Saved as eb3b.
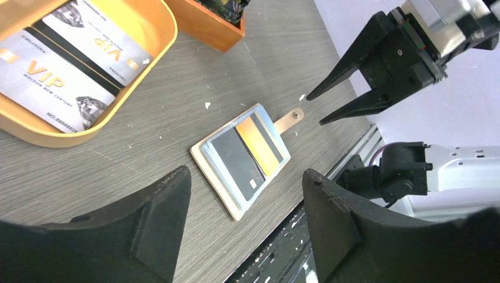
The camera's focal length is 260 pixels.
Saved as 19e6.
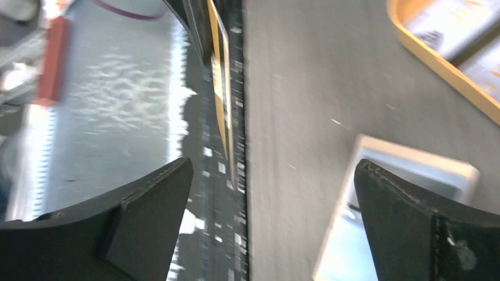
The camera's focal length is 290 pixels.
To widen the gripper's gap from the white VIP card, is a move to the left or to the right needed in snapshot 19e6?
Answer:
left
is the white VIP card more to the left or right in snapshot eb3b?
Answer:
left
